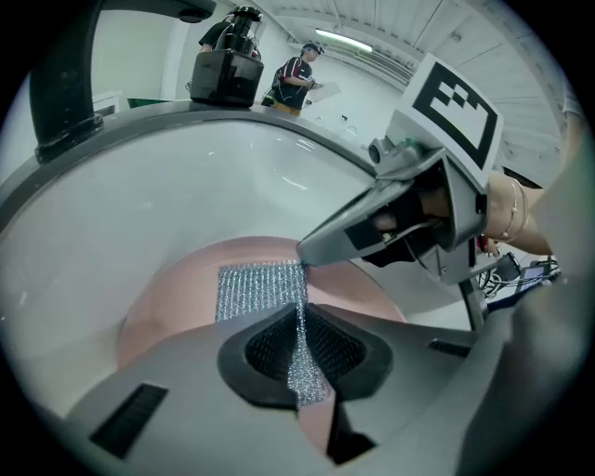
Prompt: What's the distance from my viewpoint to the scrubber at (260,290) in inches? Round it. Don't use digits.
Response: Five inches

Prompt: How far does the camera sit from the point at (419,167) in inches? Round it. Don't use digits.
Response: Two inches

Prompt: Checking: how far is the point at (372,149) from my camera right now in inches? Round it. Don't use digits.
Response: Four inches

